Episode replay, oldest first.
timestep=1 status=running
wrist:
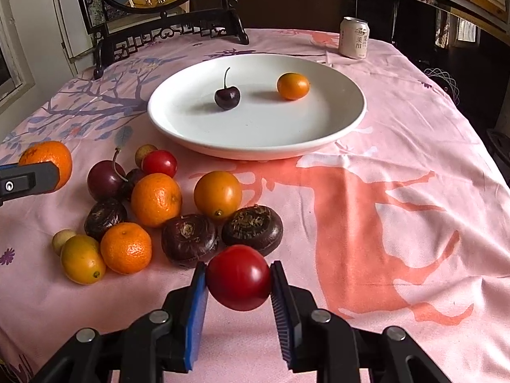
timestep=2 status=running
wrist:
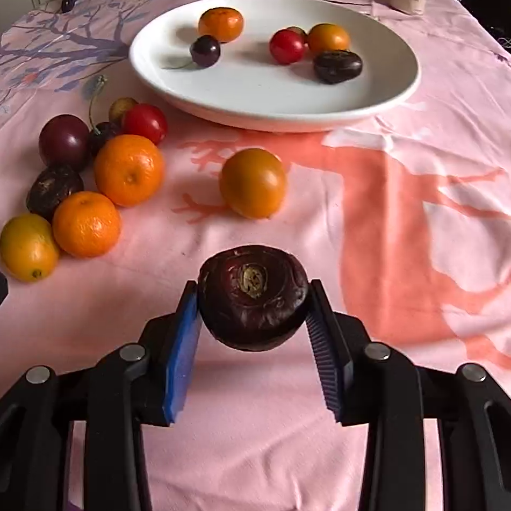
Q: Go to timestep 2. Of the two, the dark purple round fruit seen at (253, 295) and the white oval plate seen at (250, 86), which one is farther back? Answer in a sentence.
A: The white oval plate, it's more distant.
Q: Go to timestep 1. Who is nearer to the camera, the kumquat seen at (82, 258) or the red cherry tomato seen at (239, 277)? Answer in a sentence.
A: The red cherry tomato is in front.
